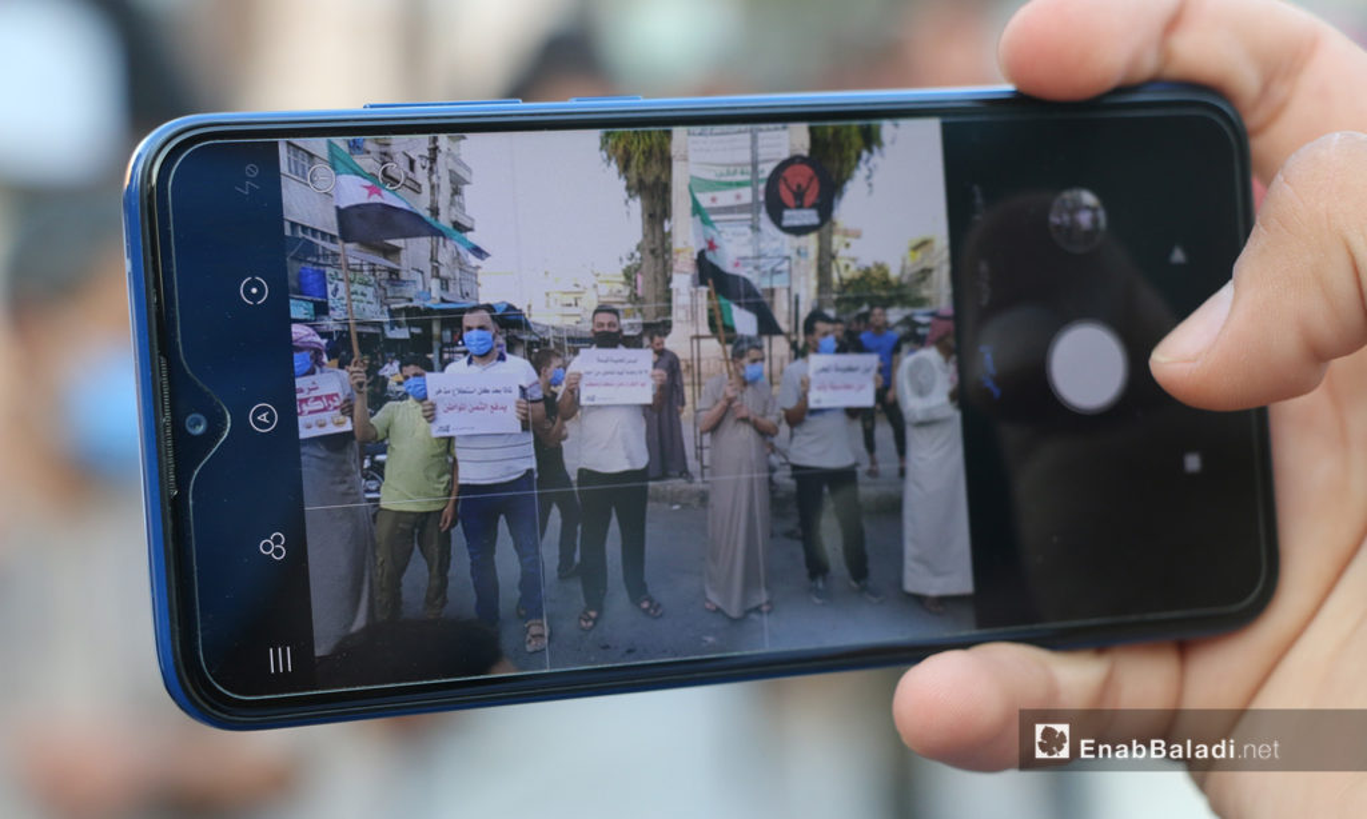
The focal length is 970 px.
Question: Please report the distance between the lens and the spot at 641,316. Roughly is fine.
Answer: 0.13 m

Question: depth from camera for the smartphone
Roughly is fine.
Answer: 0.14 m

Question: Find the depth of the blue phone frame. Roughly is fine.
Answer: 0.13 m

Question: So how far is the blue phone frame seen at 600,116 from the smartphone seen at 682,390? Roughly is fine.
Answer: 0.04 m

Question: In three-dimensional space, how far apart are the spot at 1008,684 and the spot at 533,600? Roughly is fine.
Answer: 0.07 m

Question: how far away is the spot at 641,316 from the spot at 989,698
Roughly is fine.
Answer: 0.07 m

Question: What depth does the camera see the spot at 989,698 at? Roughly is fine.
Answer: 0.14 m

